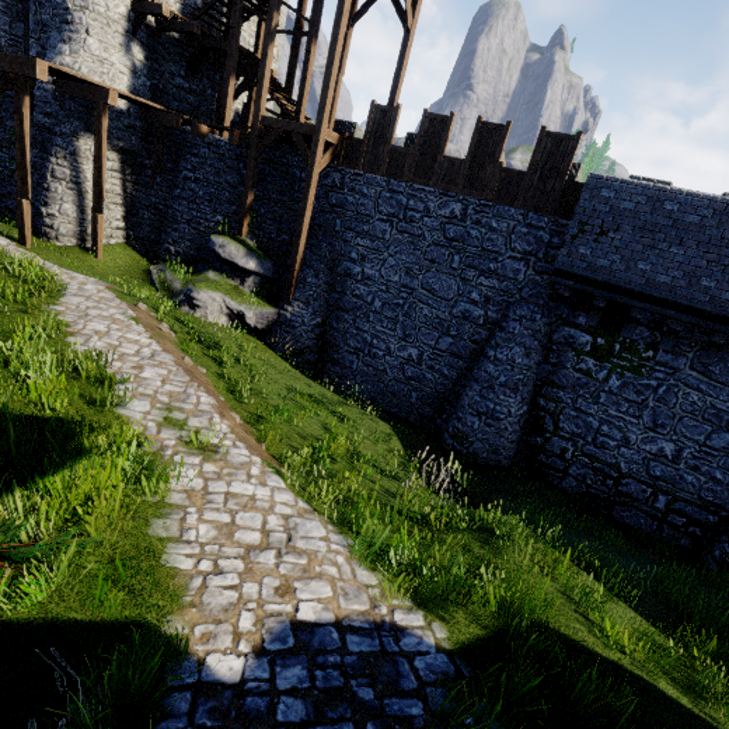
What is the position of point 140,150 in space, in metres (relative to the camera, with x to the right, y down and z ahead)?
(-9.49, -9.04, 20.45)

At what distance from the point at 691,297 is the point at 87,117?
21839 millimetres

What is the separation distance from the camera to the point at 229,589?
460cm

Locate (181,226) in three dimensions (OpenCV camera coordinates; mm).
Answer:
(-7520, -5638, 19491)

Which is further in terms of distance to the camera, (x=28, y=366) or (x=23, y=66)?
(x=23, y=66)

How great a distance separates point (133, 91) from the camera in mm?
19794

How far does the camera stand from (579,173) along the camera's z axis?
16.1 metres

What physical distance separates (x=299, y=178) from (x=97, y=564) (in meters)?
16.4

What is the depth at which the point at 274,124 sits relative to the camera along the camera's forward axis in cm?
1699

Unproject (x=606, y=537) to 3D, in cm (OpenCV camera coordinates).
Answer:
(613, 439, 1074)

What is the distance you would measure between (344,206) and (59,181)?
11.1m

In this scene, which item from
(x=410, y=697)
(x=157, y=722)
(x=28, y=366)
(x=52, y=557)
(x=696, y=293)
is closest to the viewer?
(x=157, y=722)

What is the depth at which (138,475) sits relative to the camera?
6.08 m

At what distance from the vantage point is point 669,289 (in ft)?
37.4

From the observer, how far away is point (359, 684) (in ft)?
12.9

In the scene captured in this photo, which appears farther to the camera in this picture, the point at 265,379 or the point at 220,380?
the point at 265,379

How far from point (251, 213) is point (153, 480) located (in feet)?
49.0

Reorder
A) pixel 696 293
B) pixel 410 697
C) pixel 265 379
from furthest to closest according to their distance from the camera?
pixel 265 379 → pixel 696 293 → pixel 410 697

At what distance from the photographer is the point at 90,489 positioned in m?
5.54

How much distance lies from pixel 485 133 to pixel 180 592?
568 inches

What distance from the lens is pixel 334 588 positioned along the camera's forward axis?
16.4ft

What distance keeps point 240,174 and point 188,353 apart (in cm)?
951

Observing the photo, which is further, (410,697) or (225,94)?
(225,94)
